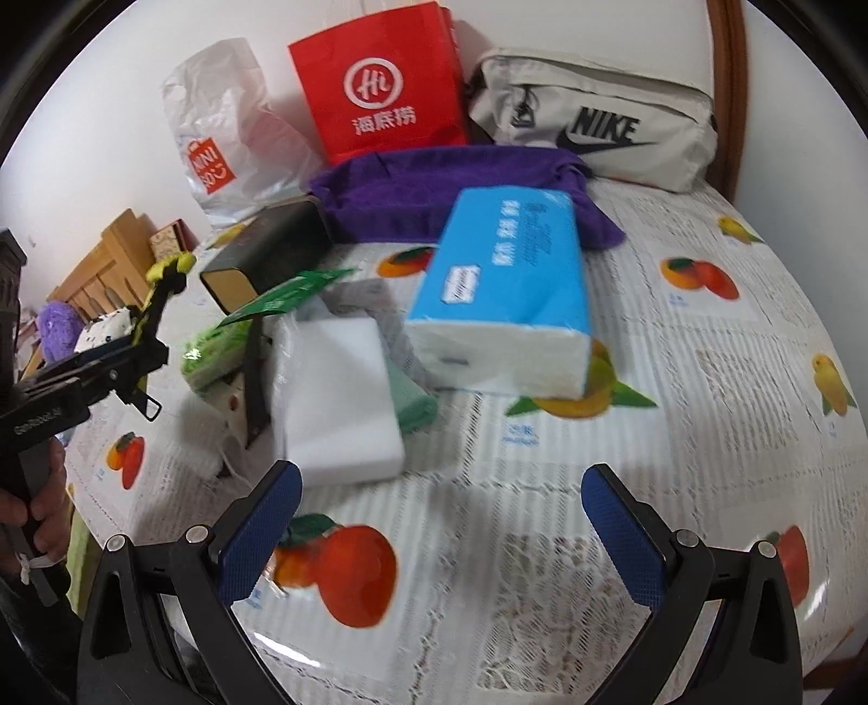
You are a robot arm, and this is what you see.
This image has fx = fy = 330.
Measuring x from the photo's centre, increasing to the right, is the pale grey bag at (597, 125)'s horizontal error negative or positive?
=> positive
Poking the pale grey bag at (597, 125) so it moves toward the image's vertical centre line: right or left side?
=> right
